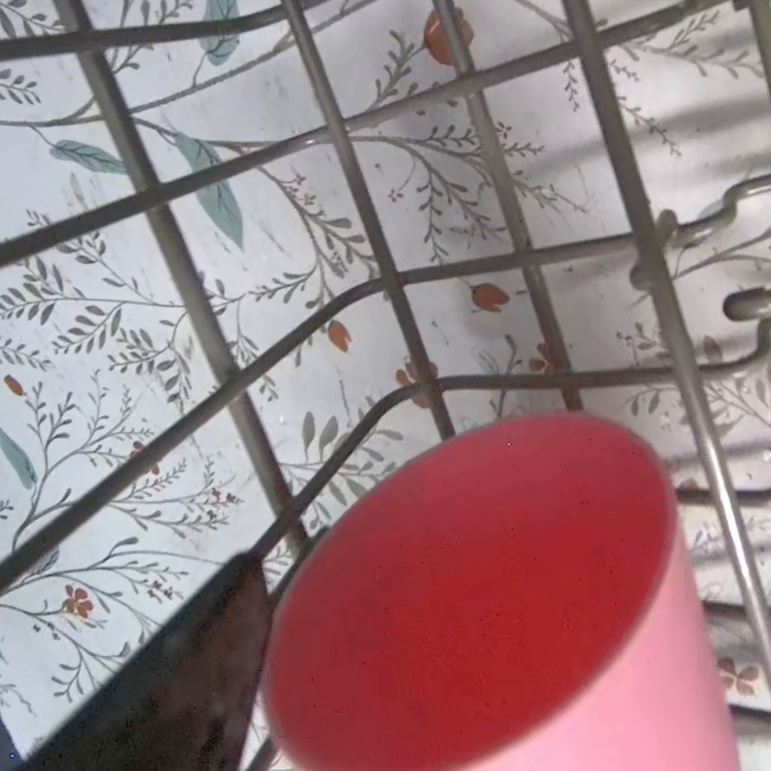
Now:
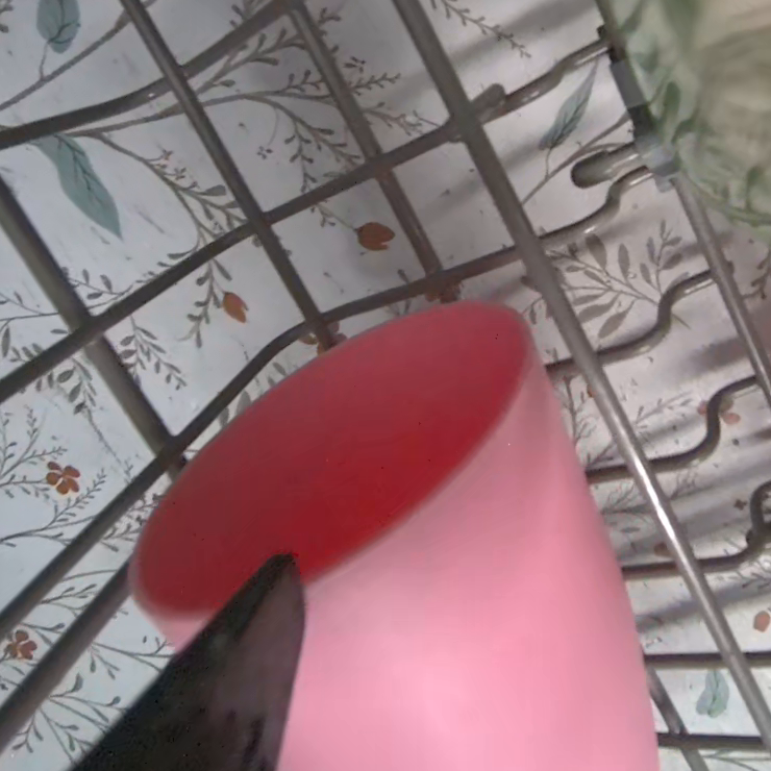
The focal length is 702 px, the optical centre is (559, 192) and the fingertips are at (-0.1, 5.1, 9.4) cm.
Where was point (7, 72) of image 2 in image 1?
[163, 73]
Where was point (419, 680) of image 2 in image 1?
out of view
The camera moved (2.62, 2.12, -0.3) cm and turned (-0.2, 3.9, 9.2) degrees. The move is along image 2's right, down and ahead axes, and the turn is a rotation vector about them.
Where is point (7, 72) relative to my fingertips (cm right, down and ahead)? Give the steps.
In image 1: (163, 73)
Lens distortion: small
Without the rotation = (163, 73) rotated by (0.2, -3.9, -9.2) degrees = (82, 137)
Parallax in x = 82 - 7 = 75 px
Pixels from centre = 82 - 559 = -477 px
Depth = (focal length * move right - pixels from centre * move ahead) / parallax = (702 * 2.62 - (-477) * (-0.3)) / 75 = (1839.24 - 143.1) / 75 = 1696.14 / 75 = 22.6 cm
Right of the camera: about -17.8 cm
Down from the camera: about -3.6 cm
Offset = (right, down, depth) - fingertips = (-17.8, -3.6, 22.6) - (-0.1, 5.1, 9.4) = (-17.7, -8.7, 13.2) cm
Would the fingertips close on that exact spot? no
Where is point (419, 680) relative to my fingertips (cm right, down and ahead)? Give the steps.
In image 1: out of view, so can't triangulate
Depth by eye: about 10.1 cm
Right of the camera: about -2.0 cm
Down from the camera: about 6.6 cm
Offset = (right, down, depth) - fingertips = (-2.0, 6.6, 10.1) - (-0.1, 5.1, 9.4) = (-1.9, 1.5, 0.7) cm
Would the fingertips close on that exact spot? maybe
